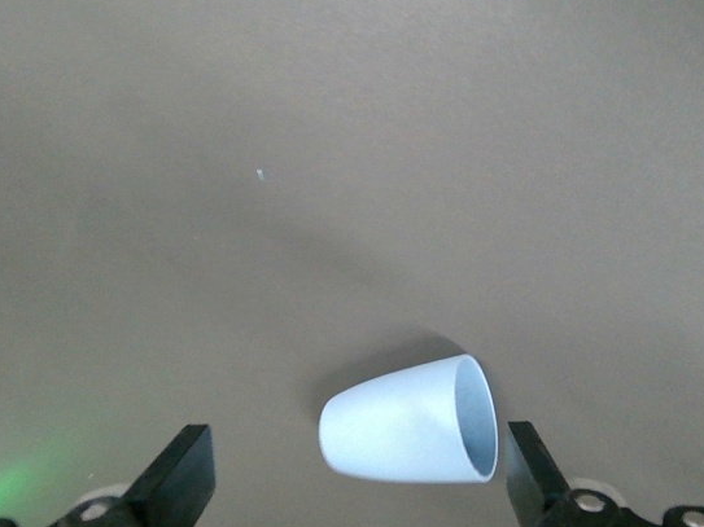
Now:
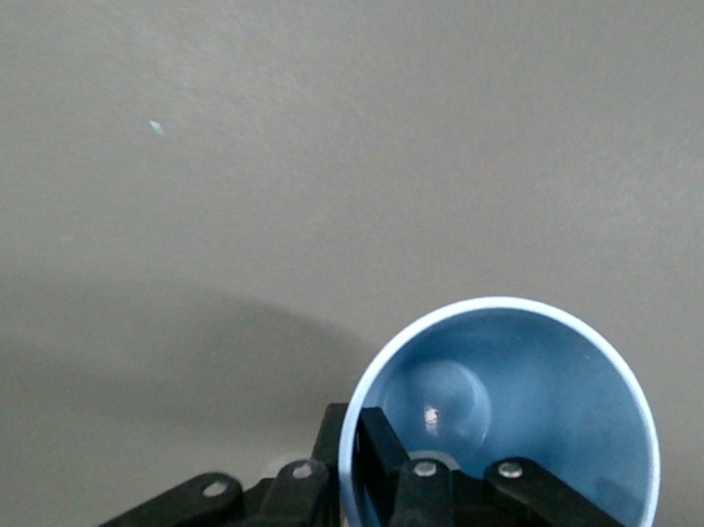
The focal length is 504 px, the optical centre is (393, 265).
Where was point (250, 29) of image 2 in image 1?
[338, 117]
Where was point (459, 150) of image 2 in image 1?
[482, 246]
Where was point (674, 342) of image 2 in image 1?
[638, 450]
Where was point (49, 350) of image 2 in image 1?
[179, 313]
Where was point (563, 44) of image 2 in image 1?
[600, 173]
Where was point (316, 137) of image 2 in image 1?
[372, 211]
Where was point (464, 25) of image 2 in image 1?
[511, 141]
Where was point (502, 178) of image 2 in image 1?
[514, 276]
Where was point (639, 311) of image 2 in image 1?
[611, 415]
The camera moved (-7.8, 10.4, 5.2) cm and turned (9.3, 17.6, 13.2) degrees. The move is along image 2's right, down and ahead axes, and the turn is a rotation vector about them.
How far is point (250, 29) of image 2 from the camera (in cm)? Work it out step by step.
Match in image 1: (338, 117)
Lens distortion: small
Corrected for the turn = (338, 117) rotated by (-9.3, -17.6, -13.2) degrees = (150, 229)
Shift in y = 229 - 29 = 200 px
Pixels from centre = 229 - 265 = -36 px
Depth = (focal length × move down - pixels from centre × move ahead) / shift = (504 × 10.4 - (-36) × 5.2) / 200 = (5241.6 - (-187.2)) / 200 = 5428.8 / 200 = 27.1 cm
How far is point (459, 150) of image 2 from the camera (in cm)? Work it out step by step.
Match in image 1: (482, 246)
Lens distortion: small
Corrected for the turn = (482, 246) rotated by (-9.3, -17.6, -13.2) degrees = (330, 326)
Shift in y = 326 - 150 = 176 px
Pixels from centre = 326 - 265 = 61 px
Depth = (focal length × move down - pixels from centre × move ahead) / shift = (504 × 10.4 - 61 × 5.2) / 176 = (5241.6 - 317.2) / 176 = 4924.4 / 176 = 28.0 cm
